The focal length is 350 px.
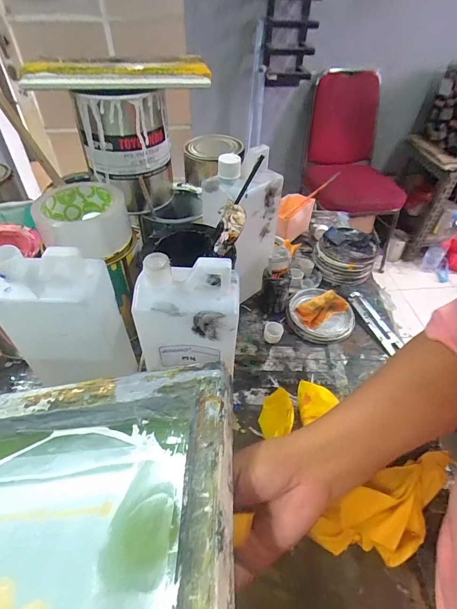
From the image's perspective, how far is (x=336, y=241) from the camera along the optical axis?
0.63 meters

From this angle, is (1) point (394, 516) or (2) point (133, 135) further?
(2) point (133, 135)

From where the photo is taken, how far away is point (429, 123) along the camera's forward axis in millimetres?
1994

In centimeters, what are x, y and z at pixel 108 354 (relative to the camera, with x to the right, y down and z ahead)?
(-12.2, 5.1, 35.5)

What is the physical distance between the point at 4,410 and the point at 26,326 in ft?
0.26

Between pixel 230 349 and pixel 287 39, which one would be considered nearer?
pixel 230 349

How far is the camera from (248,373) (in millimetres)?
477

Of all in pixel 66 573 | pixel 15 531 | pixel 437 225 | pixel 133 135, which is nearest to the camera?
pixel 66 573

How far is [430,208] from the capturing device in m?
1.98

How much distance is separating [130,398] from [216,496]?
111mm

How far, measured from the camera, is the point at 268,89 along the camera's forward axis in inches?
60.32

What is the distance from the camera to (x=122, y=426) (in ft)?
1.04

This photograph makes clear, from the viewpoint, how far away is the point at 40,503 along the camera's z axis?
0.28m

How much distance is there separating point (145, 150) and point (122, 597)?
16.17 inches

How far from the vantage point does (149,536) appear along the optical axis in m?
0.25

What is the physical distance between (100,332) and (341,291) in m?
0.41

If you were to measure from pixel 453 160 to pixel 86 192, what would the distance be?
1940mm

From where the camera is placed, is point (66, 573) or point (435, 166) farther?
point (435, 166)

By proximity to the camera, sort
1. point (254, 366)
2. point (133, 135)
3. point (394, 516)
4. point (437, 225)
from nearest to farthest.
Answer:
1. point (394, 516)
2. point (133, 135)
3. point (254, 366)
4. point (437, 225)

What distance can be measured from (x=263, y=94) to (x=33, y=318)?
5.260 feet

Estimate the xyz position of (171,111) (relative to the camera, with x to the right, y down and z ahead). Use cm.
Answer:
(-23.8, -81.3, 146.4)

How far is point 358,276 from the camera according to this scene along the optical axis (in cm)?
61.0

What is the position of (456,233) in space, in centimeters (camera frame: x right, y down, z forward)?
(135.4, -42.2, 206.7)
